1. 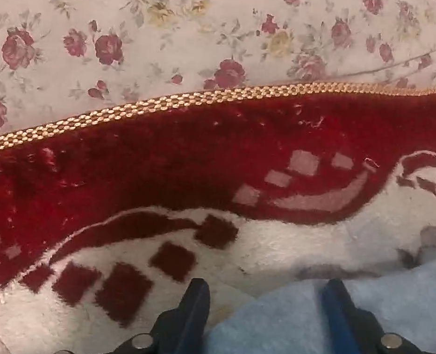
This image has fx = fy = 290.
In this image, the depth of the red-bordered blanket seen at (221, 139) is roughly 21.5 cm.
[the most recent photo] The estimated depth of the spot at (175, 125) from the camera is 20.4 cm.
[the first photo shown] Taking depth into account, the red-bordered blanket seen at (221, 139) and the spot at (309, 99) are 8.8 cm apart.
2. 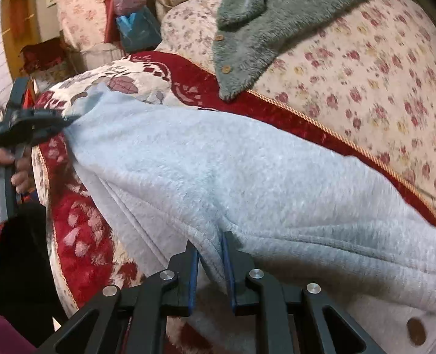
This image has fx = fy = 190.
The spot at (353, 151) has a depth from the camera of 30.0 cm.
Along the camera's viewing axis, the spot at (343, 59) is 28.4 cm out.
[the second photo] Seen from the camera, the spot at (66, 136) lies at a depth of 23.8 cm.
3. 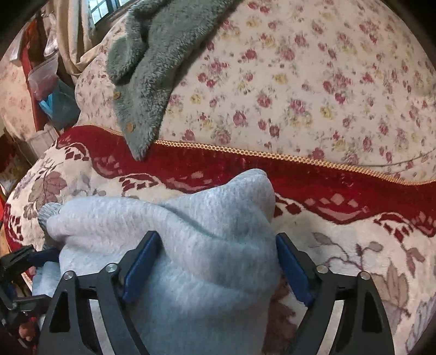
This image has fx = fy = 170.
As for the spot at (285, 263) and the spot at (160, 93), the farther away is the spot at (160, 93).
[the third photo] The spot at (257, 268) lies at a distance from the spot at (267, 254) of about 1.3 cm.
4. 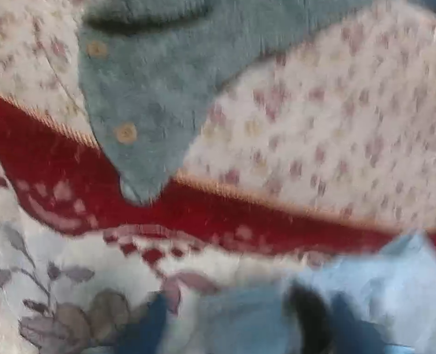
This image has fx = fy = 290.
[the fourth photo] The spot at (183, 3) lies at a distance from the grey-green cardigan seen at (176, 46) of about 6.1 cm.
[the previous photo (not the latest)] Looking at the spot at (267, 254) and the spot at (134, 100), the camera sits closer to the spot at (267, 254).
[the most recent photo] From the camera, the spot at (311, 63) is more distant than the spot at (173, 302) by 18.7 cm.
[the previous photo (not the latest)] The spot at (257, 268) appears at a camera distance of 9.5 cm.
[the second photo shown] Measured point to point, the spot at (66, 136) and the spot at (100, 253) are 22.2 cm apart.
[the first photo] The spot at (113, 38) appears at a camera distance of 17.1 cm.
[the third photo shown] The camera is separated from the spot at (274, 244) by 10.9 cm.
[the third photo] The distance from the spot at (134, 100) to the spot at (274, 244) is 40.0 cm.
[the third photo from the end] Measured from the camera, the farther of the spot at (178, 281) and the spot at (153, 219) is the spot at (153, 219).
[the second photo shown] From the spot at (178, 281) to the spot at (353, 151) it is 38.0 cm.
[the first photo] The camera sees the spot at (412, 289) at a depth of 10.2 cm.
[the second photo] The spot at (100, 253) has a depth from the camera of 15.4 cm.
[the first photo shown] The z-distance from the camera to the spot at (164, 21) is 17.9 cm.
